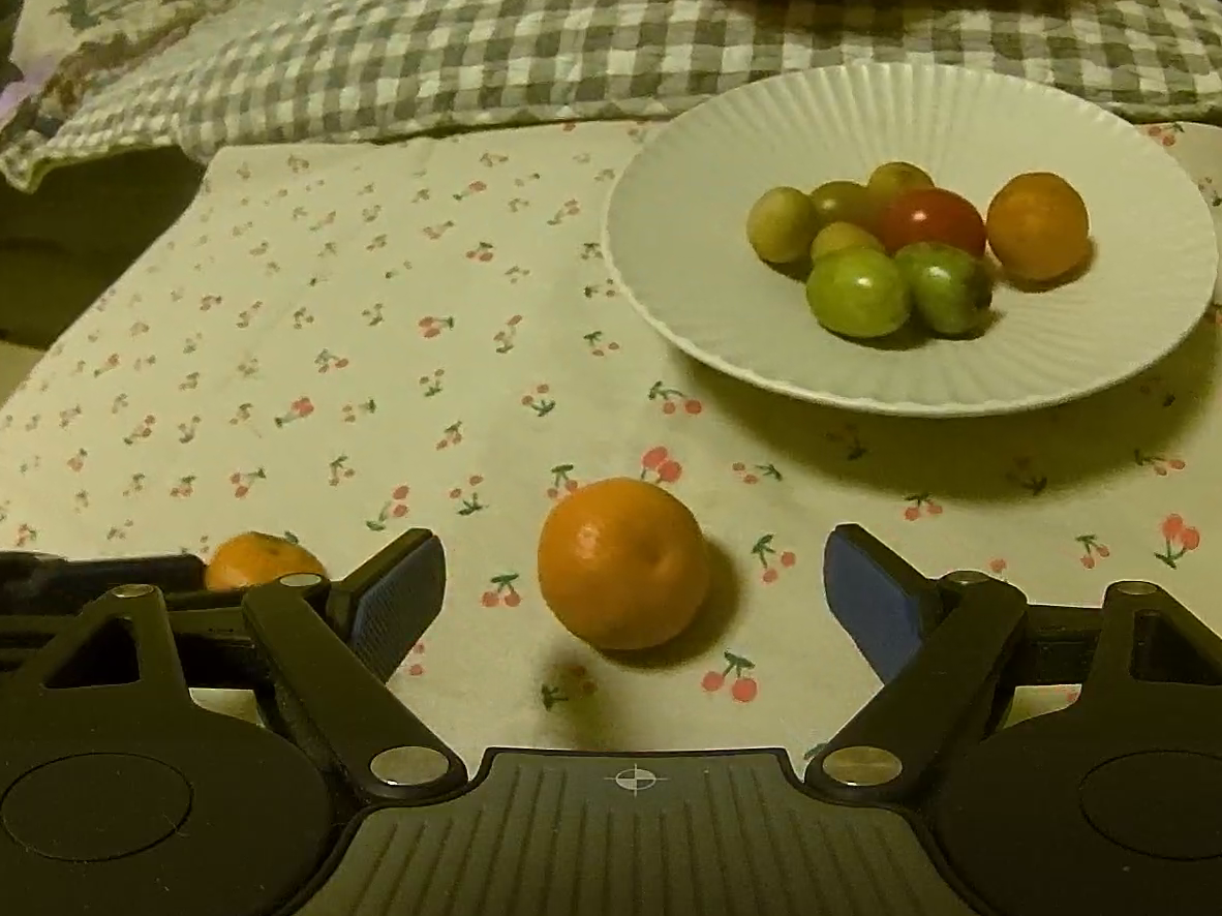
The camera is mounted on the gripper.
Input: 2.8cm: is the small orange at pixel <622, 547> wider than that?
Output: Yes.
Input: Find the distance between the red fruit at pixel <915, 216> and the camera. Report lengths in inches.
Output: 9.7in.
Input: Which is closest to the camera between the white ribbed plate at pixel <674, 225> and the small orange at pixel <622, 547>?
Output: The small orange.
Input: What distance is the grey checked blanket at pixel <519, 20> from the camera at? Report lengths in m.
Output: 0.419m.
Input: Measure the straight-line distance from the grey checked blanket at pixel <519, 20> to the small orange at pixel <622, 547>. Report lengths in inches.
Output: 13.8in.
